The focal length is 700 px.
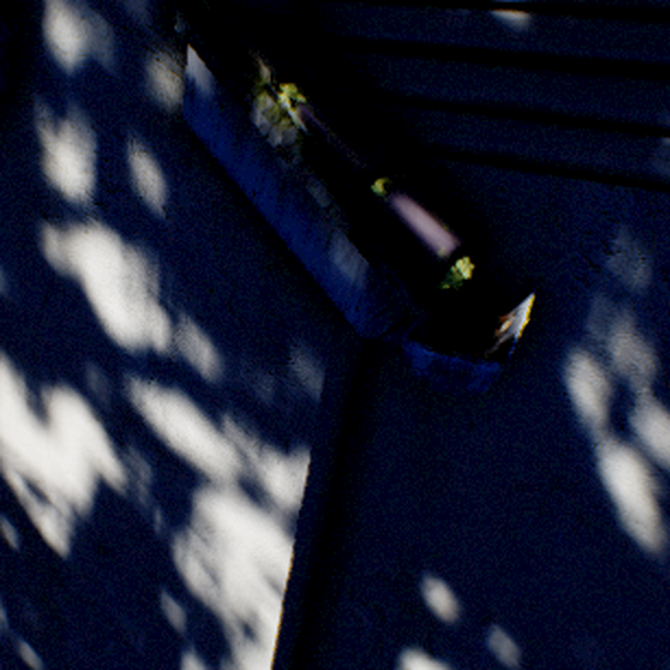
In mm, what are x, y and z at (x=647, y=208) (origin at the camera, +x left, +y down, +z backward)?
(-1009, -414, -2660)

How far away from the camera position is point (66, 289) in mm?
2775

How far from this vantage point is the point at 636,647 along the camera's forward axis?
3.13 metres

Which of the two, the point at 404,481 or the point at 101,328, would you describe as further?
the point at 404,481

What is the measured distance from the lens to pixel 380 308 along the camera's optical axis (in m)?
2.28

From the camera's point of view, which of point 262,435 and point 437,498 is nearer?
point 262,435

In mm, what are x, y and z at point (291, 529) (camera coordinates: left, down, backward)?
(190, 781, -2767)

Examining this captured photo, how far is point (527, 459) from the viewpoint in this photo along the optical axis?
9.96 feet

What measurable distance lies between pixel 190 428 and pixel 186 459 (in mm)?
150

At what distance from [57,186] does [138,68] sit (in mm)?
581

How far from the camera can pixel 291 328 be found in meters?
2.51

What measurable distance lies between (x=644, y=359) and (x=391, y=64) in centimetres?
141

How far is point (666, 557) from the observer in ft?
9.79

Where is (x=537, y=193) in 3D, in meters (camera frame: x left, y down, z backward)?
(-0.69, -0.50, -2.74)

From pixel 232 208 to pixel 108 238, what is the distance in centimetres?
56

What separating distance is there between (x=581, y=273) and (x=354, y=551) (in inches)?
63.9

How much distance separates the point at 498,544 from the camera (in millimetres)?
3185

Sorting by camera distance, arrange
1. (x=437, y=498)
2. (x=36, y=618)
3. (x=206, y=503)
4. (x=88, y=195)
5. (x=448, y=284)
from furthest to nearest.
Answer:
1. (x=36, y=618)
2. (x=437, y=498)
3. (x=206, y=503)
4. (x=88, y=195)
5. (x=448, y=284)

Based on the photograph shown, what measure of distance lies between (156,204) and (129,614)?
2.01 m

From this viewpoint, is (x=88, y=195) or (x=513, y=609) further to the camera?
(x=513, y=609)

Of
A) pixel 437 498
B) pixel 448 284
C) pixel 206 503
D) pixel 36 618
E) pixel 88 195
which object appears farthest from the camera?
pixel 36 618

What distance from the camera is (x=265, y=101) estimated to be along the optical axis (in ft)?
6.93

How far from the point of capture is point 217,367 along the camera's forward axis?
2657 mm
